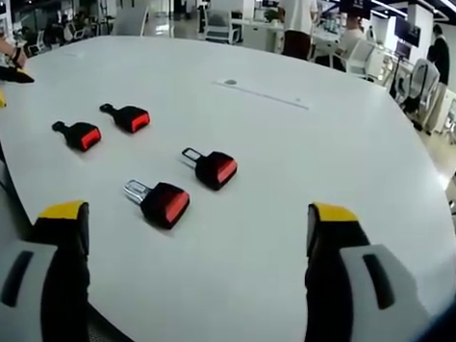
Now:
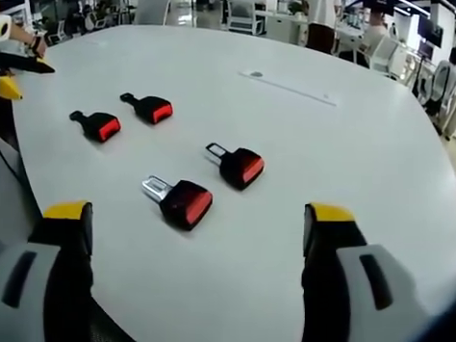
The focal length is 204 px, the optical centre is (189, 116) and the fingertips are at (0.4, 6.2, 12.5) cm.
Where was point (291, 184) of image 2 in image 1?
[267, 184]
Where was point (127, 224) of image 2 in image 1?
[111, 226]
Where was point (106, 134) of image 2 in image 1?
[87, 143]
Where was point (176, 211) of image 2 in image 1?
[156, 211]
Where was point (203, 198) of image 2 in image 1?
[180, 199]
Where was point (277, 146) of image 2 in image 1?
[251, 148]
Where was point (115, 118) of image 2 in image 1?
[96, 128]
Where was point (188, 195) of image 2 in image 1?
[166, 196]
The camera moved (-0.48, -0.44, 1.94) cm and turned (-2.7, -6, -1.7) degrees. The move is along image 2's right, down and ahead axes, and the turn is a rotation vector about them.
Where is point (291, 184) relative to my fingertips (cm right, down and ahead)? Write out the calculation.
Match in image 1: (267, 184)
Lens distortion: too large to triangulate
Depth ≈ 25.2 cm
Right of the camera ≈ 14.5 cm
Down from the camera ≈ 9.7 cm
Offset = (right, down, depth) - fingertips = (14.5, 9.7, 25.2) - (0.4, 6.2, 12.5) = (14.1, 3.5, 12.7) cm
If I closed now, would that point be between the fingertips? no
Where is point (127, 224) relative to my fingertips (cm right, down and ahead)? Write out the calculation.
Match in image 1: (111, 226)
Lens distortion: too large to triangulate
Depth ≈ 21.1 cm
Right of the camera ≈ -7.4 cm
Down from the camera ≈ 13.0 cm
Offset = (right, down, depth) - fingertips = (-7.4, 13.0, 21.1) - (0.4, 6.2, 12.5) = (-7.8, 6.8, 8.6) cm
If I closed now, would that point be between the fingertips? no
